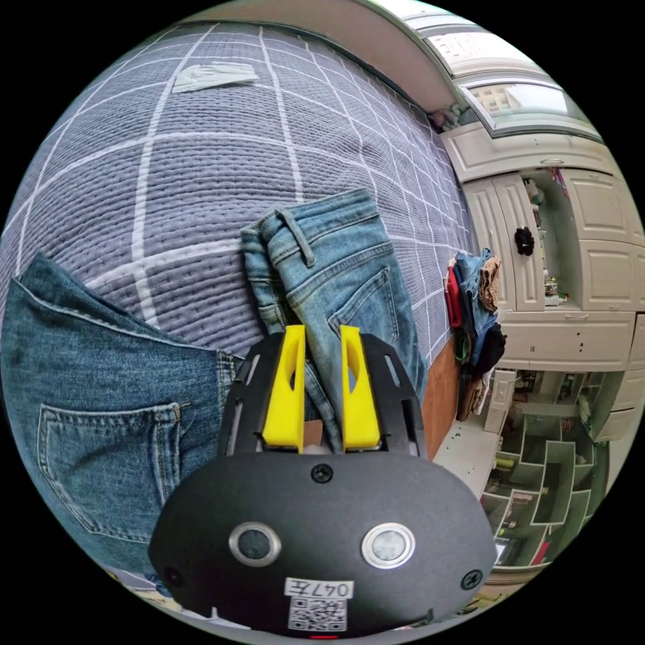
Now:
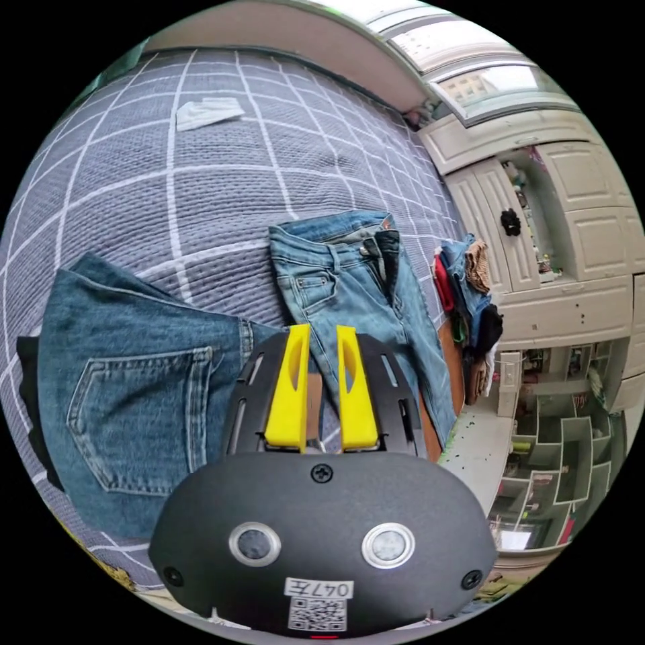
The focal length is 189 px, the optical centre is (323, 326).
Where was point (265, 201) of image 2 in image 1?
[270, 184]
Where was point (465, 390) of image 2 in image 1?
[458, 406]
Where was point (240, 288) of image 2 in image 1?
[223, 305]
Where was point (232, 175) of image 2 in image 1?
[229, 146]
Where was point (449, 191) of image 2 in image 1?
[466, 200]
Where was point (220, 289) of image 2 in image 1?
[195, 307]
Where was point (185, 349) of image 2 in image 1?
[143, 406]
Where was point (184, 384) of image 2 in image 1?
[148, 447]
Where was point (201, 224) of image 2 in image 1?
[176, 210]
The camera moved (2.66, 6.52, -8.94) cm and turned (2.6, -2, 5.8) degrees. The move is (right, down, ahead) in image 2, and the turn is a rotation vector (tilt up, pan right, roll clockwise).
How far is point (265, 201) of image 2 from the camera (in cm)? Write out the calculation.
Match in image 1: (270, 184)
Lens distortion: too large to triangulate
Depth by eye ~ 36.1 cm
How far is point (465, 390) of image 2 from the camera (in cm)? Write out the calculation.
Match in image 1: (458, 406)
Lens distortion: too large to triangulate
Depth by eye ~ 125.1 cm
